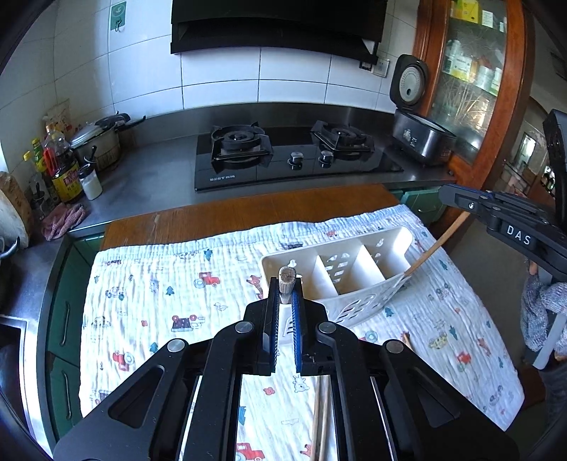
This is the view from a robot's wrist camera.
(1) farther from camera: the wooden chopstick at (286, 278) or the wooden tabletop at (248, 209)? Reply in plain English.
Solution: Between the wooden chopstick at (286, 278) and the wooden tabletop at (248, 209), the object deeper in the scene is the wooden tabletop.
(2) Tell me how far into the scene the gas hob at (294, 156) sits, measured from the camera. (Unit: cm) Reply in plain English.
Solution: The picture puts the gas hob at (294, 156) at a depth of 66.3 centimetres.
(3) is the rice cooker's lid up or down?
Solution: up, it's open
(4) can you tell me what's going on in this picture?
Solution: black gripper arms are reaching over a table in a kitchen, holding thin sticks near a white divided holder, with a counter and stove behind.
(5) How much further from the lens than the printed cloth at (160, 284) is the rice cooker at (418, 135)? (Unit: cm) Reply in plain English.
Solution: Along the viewing axis, the rice cooker at (418, 135) lies beyond the printed cloth at (160, 284) by 43.2 centimetres.
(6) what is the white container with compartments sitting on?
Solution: it's sitting on a patterned cloth spread over the table.
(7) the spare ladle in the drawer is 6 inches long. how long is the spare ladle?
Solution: the spare ladle is 6 inches long.
